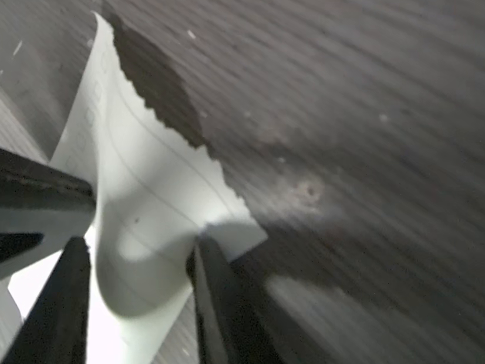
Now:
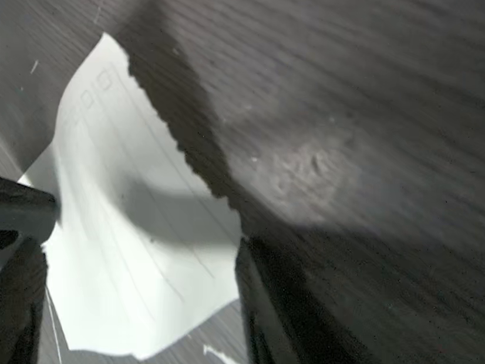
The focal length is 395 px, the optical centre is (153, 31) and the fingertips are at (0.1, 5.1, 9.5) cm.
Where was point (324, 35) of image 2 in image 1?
[383, 19]
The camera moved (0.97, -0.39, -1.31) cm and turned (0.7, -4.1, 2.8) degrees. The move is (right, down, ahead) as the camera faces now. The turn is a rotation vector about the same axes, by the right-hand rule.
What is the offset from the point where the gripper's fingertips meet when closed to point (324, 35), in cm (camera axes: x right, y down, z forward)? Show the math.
Match in image 1: (383, 19)
Lens distortion: small
Corrected for the turn = (383, 19) rotated by (-0.7, 4.1, -2.8) degrees = (422, 11)
Shift in x = 422 - 324 = 98 px
Pixels from centre = 422 - 153 = 269 px
Depth = (focal length * move right - pixels from centre * move ahead) / shift = (395 * 0.97 - 269 * (-1.31)) / 98 = (383.15 - (-352.39)) / 98 = 735.54 / 98 = 7.5 cm
Right of the camera = (x - centre x) * depth / focal length = (324 - 153) * 7.5 / 395 = 3.2 cm
Down from the camera = (y - centre y) * depth / focal length = (35 - 31) * 7.5 / 395 = 0.1 cm
From the fingertips = (right, down, depth) - fingertips = (3.2, 0.1, 7.5) - (0.1, 5.1, 9.5) = (3.1, -5.0, -2.0) cm
Would closing now pinch that exact spot? no
